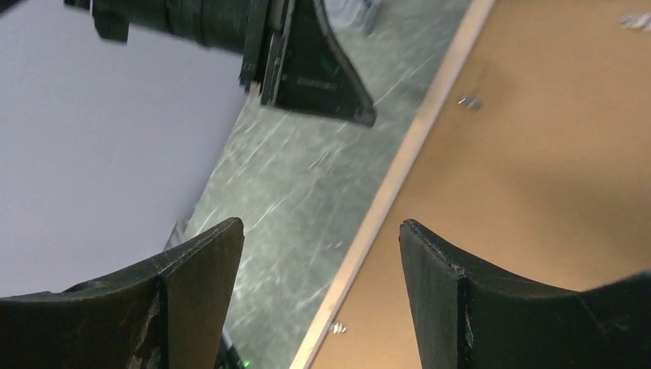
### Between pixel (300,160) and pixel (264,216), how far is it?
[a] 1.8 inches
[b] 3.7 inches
b

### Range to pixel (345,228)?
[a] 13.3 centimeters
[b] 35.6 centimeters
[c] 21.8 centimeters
b

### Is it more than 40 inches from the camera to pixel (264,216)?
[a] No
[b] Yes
a

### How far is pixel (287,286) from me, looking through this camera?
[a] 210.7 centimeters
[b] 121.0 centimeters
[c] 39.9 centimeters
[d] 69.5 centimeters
c

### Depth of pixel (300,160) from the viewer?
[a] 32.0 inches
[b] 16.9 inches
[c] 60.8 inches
b

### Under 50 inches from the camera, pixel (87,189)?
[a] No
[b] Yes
b

